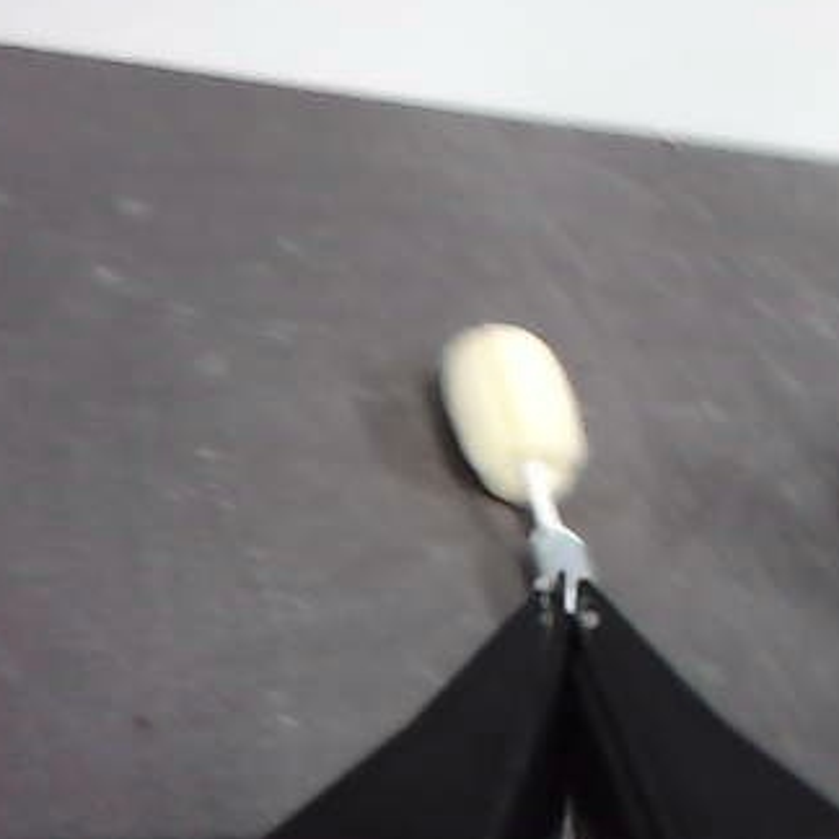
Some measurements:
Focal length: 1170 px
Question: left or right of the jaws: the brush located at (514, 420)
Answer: Confirmed: left.

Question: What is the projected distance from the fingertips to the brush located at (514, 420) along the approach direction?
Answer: Close to 12.9 inches.

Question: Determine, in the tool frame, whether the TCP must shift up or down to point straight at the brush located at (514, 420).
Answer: You'd move down.

